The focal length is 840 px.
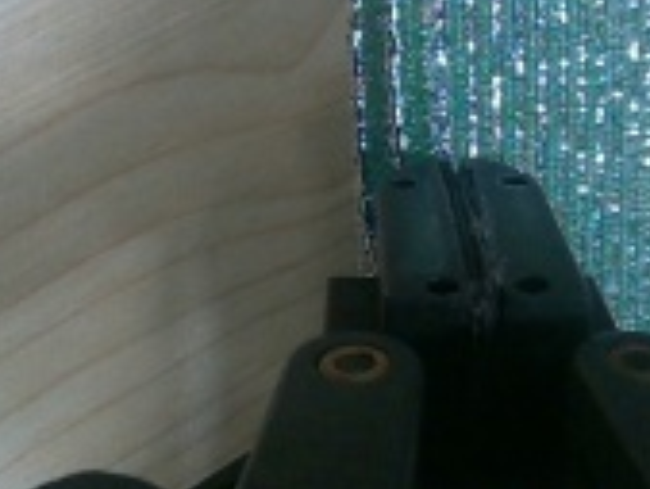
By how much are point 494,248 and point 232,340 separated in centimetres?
8.5

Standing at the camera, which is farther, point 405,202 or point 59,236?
point 59,236

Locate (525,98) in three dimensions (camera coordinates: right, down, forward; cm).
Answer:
(3.6, -2.6, 14.6)

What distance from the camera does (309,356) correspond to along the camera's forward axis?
0.08 metres

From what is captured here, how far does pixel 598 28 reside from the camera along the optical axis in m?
0.16

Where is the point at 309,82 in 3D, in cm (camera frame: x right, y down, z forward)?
(-0.3, -3.2, 16.6)

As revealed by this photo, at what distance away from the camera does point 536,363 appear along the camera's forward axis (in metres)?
0.08

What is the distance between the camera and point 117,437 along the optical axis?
0.16 m

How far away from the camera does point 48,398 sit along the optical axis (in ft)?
0.52

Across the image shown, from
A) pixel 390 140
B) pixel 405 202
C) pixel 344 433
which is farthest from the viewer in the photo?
pixel 390 140

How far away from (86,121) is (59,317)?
37mm

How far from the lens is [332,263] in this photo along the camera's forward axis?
0.17 meters

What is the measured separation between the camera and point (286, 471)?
6.2cm

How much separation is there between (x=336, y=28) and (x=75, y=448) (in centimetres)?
9.5

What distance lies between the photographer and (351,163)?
169 mm

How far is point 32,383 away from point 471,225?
9.6cm

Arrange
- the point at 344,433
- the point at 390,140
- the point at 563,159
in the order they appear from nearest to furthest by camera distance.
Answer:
the point at 344,433, the point at 390,140, the point at 563,159

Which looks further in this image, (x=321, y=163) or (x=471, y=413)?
(x=321, y=163)

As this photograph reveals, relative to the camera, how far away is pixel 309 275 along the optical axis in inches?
6.67

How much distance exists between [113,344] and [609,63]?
0.360 ft

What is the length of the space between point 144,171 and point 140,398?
0.04 m

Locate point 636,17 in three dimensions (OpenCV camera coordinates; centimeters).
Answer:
(6.2, -4.5, 16.1)
